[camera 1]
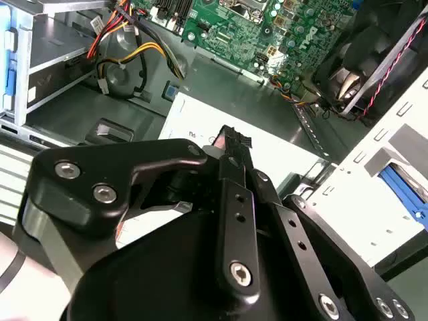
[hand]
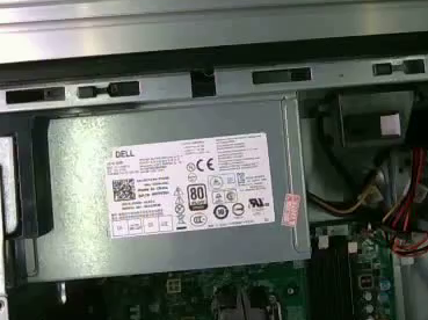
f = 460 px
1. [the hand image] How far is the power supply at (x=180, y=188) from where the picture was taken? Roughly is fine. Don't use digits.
Twenty-two centimetres.
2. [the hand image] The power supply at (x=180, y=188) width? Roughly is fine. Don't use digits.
Eight centimetres.
